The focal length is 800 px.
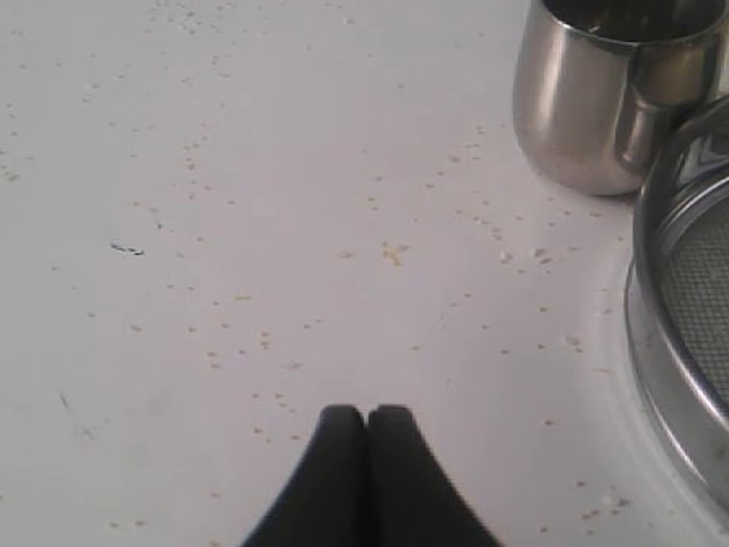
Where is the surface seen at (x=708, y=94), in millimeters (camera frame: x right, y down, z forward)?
(124, -65, 291)

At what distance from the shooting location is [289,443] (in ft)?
0.858

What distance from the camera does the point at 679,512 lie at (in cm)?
24.2

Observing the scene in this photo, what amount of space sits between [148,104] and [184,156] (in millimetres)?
47

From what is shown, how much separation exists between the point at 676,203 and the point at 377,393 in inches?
5.47

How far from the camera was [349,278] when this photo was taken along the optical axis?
31.0cm

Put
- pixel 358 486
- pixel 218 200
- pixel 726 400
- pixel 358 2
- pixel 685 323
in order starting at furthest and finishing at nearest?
pixel 358 2 → pixel 218 200 → pixel 685 323 → pixel 726 400 → pixel 358 486

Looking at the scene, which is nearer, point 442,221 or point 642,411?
point 642,411

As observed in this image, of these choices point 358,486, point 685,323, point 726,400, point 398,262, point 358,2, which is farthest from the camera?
point 358,2

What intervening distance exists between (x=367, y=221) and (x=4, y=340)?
14.6 centimetres

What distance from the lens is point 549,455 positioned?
10.07 inches

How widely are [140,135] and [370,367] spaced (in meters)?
0.174

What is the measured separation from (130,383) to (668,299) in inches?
7.66

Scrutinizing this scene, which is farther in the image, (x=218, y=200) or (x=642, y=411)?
(x=218, y=200)

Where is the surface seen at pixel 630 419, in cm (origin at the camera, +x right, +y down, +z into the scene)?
(8.6, 4.7, 26.3)

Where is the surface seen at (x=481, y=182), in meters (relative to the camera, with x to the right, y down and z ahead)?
(0.050, -0.039, 0.343)

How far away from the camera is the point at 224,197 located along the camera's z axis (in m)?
0.344

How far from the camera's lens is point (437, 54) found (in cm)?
40.8

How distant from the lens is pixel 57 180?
0.356 metres

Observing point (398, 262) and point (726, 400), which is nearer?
point (726, 400)

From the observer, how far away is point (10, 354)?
0.291m

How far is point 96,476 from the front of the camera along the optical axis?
25.7cm

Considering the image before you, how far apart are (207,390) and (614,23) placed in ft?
0.703
